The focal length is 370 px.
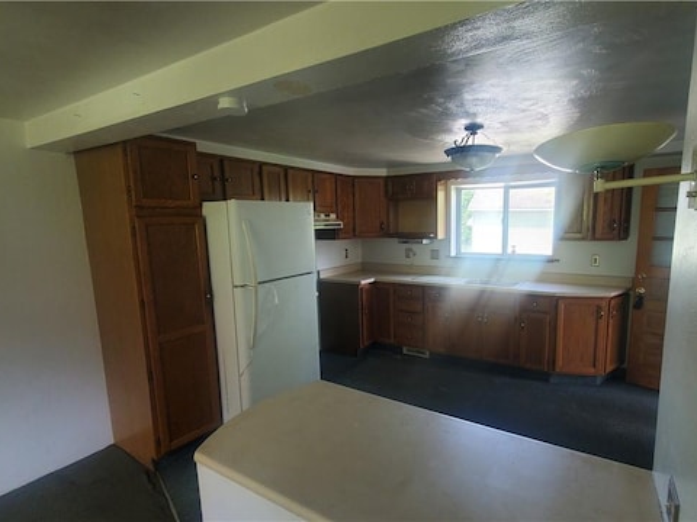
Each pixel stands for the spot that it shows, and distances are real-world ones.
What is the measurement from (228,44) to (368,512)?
1.37 meters

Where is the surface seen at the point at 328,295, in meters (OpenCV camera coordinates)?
(-0.20, 0.38, 4.14)

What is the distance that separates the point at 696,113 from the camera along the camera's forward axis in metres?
0.67

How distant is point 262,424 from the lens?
1263 mm

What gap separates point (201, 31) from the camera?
113cm

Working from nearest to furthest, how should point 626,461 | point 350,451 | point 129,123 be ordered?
point 350,451, point 129,123, point 626,461

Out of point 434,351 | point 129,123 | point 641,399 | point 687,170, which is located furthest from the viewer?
point 434,351

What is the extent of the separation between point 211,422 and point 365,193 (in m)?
2.71

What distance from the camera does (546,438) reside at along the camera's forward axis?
239 centimetres

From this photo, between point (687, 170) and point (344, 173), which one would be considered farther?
point (344, 173)

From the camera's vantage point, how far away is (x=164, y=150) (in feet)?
7.44

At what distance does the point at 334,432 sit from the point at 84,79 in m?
1.62

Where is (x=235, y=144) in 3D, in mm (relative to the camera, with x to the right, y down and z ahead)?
(-859, -912, 2972)

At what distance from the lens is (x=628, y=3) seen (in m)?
0.66

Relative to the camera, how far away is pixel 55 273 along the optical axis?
2.39 meters

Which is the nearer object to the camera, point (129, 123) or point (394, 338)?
point (129, 123)

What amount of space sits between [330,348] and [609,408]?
2.67 meters

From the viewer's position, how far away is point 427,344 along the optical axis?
3.77 m

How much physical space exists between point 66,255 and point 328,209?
7.05 ft

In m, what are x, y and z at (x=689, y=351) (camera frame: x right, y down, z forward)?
(0.63, 0.17, 0.63)

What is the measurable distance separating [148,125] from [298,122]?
34.9 inches

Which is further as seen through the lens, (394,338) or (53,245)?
(394,338)

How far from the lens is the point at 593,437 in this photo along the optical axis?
2.37 m
